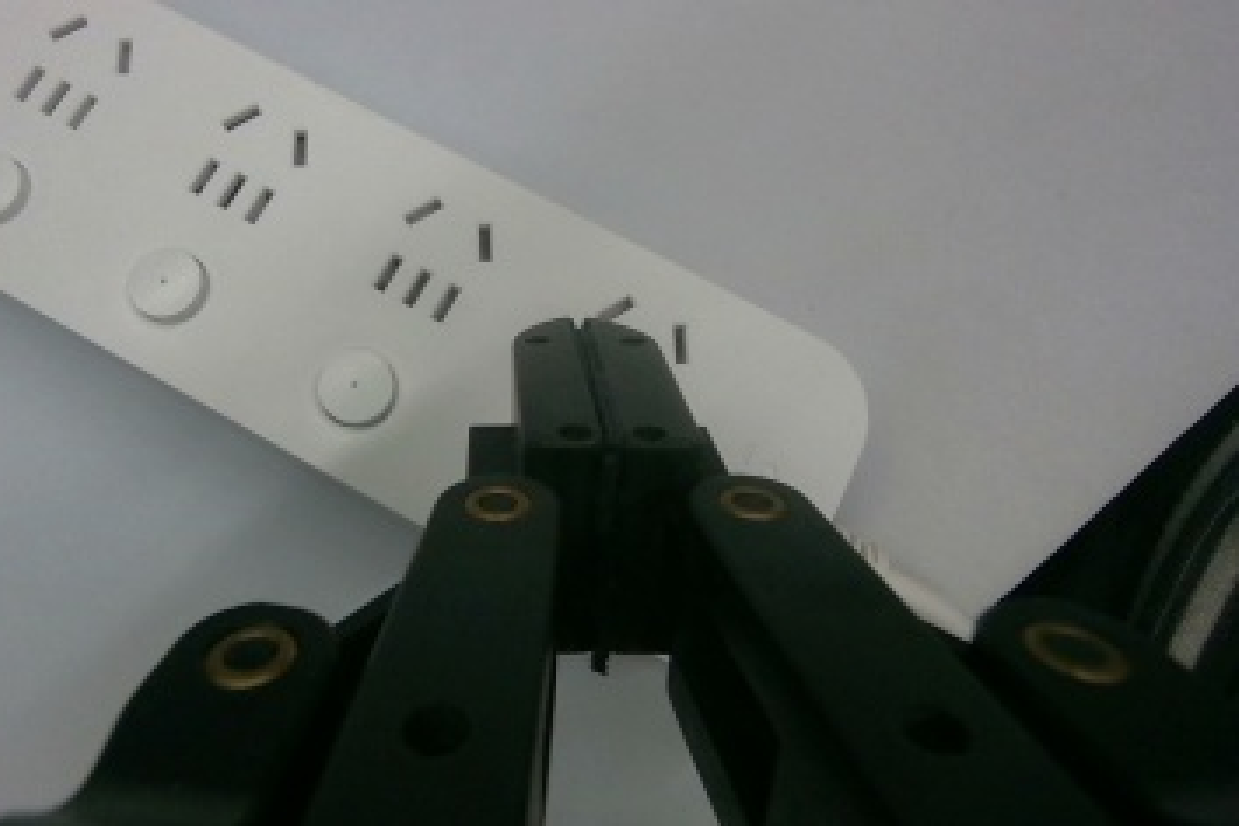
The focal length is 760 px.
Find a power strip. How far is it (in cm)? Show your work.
Pixel: (218, 225)
Edges: (282, 447), (437, 145)
Size in pixels = √((437 − 282)² + (447 − 145)²) = 339 px
Physical size ≈ 6.7 cm
Depth = focal length × physical size ÷ size in pixels = 760 × 6.7 ÷ 339 = 15.0 cm
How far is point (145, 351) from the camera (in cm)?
14.3
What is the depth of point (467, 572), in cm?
6.8
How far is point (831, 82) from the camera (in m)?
0.190
